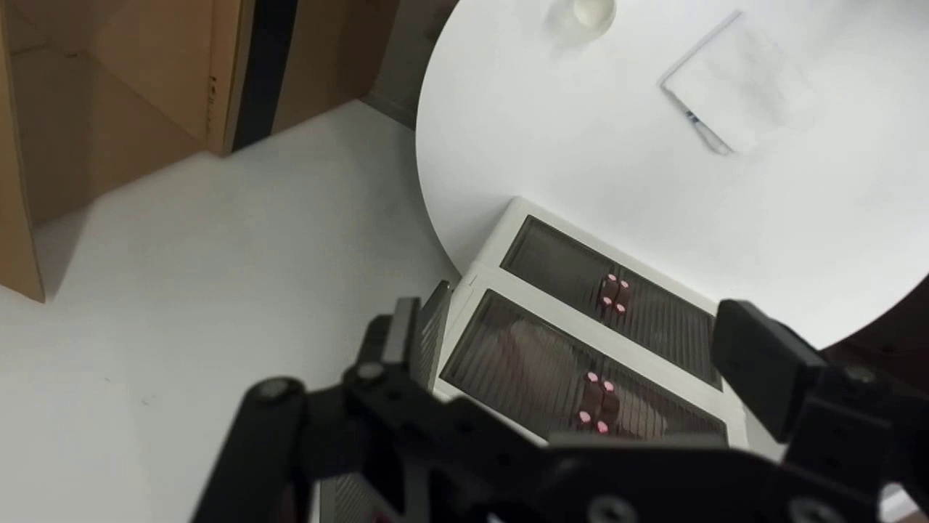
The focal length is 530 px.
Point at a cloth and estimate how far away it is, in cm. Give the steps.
Pixel: (743, 93)
Opposite edges: (699, 44), (777, 134)
Apparent size = √((777 - 699)² + (134 - 44)²) = 119 px
Actual size ≈ 18.5 cm
Depth = focal length × actual size / apparent size = 530 × 18.5 / 119 = 82.4 cm
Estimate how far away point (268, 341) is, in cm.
95.8
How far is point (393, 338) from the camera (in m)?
0.132
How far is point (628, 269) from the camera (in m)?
0.976
